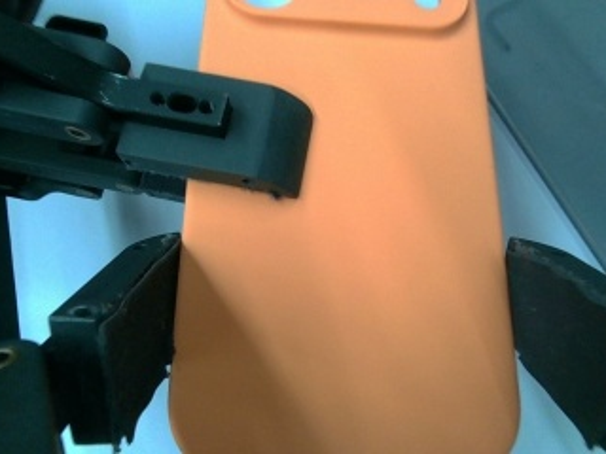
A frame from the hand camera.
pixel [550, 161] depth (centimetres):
15.8
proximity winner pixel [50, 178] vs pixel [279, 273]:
pixel [279, 273]
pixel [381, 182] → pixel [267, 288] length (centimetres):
3.1
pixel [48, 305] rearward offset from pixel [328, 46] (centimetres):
9.8
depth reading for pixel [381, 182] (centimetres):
8.4
